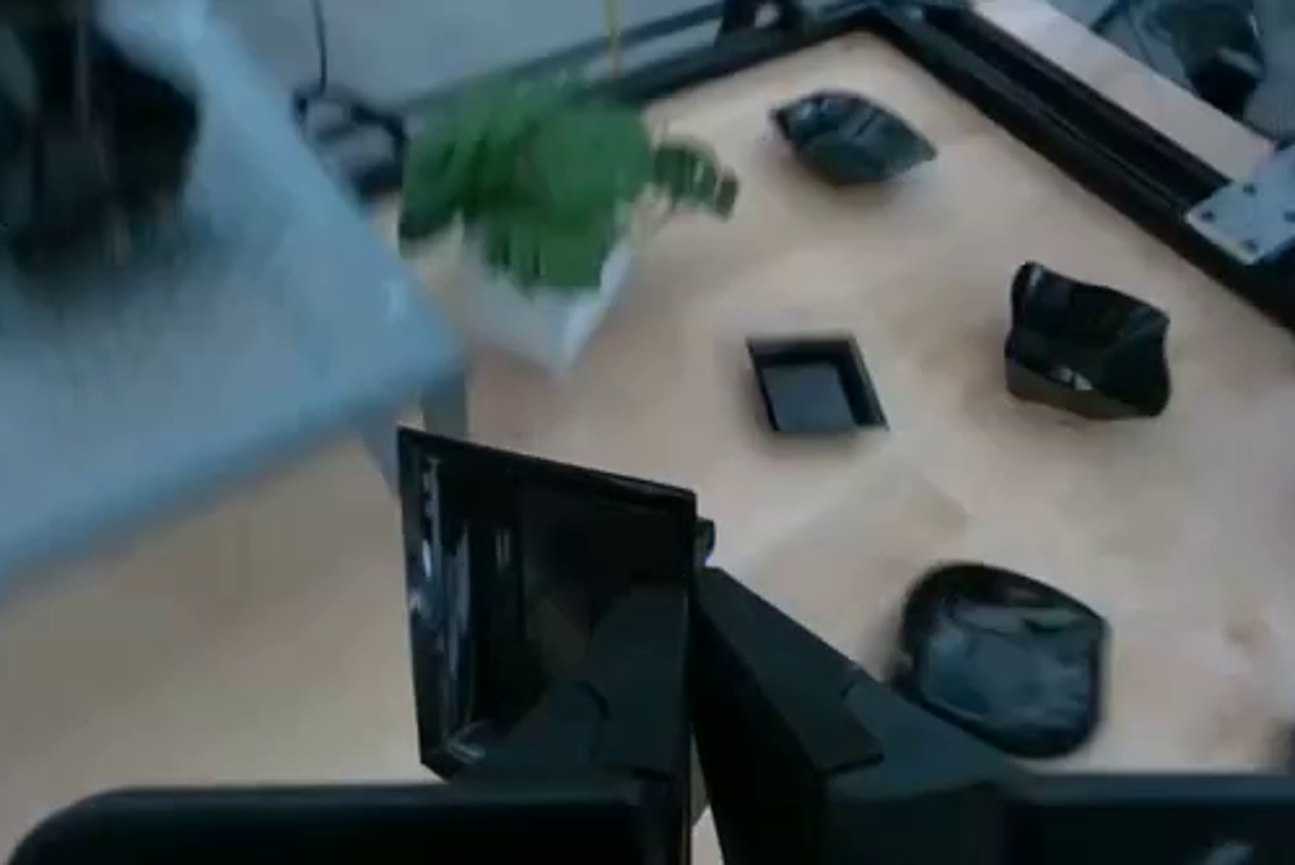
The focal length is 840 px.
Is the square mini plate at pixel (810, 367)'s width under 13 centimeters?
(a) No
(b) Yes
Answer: (b)
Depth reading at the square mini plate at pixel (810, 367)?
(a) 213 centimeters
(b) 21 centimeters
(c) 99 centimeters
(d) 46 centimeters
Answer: (d)
